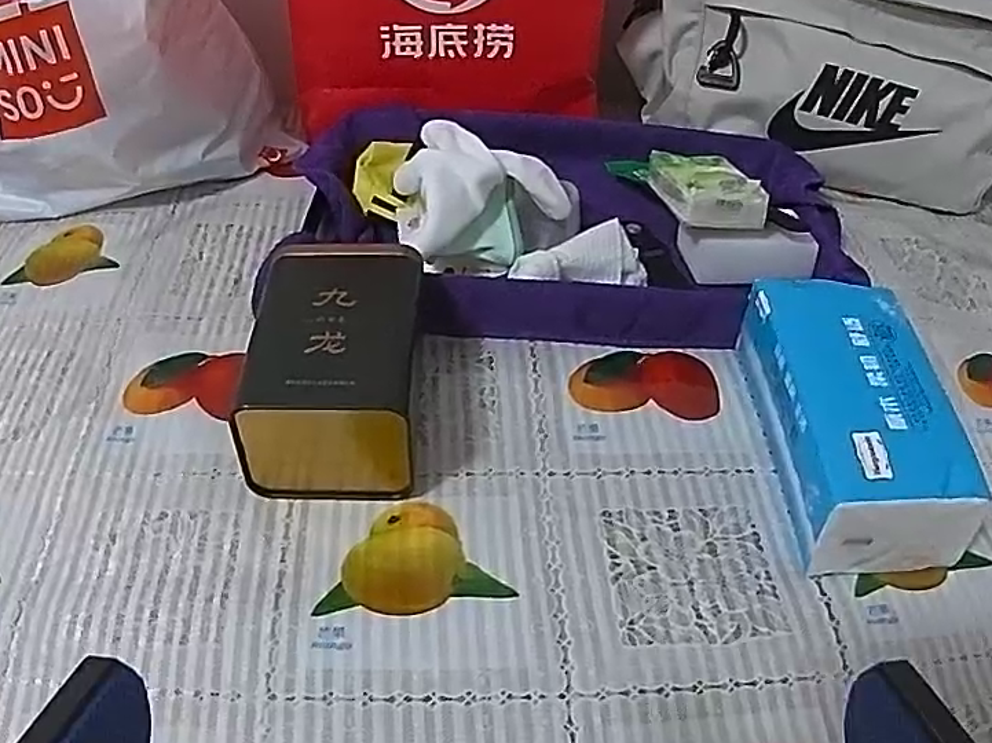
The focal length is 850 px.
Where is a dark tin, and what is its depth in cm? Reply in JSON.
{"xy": [329, 373], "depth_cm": 36.5}
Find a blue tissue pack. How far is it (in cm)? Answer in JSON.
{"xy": [861, 418], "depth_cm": 36.4}
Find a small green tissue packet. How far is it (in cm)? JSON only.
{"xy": [705, 187], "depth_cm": 47.1}
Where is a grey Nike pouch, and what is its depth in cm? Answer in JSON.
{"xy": [842, 83], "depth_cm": 56.3}
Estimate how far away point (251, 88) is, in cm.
56.8
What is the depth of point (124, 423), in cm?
42.4
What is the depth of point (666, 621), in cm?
35.5
